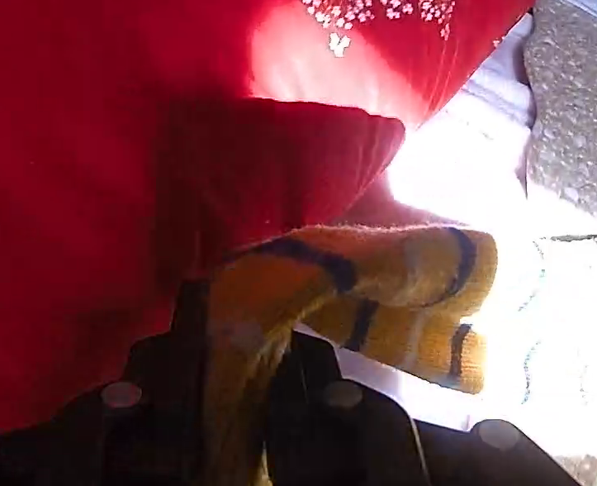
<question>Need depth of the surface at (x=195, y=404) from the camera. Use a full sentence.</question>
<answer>The depth of the surface at (x=195, y=404) is 3.1 in.</answer>
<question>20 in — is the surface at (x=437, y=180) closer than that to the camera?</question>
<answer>yes</answer>
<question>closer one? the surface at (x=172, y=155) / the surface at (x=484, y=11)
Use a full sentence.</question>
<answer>Between the surface at (x=172, y=155) and the surface at (x=484, y=11), the one more in the foreground is the surface at (x=172, y=155).</answer>
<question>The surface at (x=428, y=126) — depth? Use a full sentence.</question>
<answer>In this image, the depth of the surface at (x=428, y=126) is roughly 13.6 in.</answer>
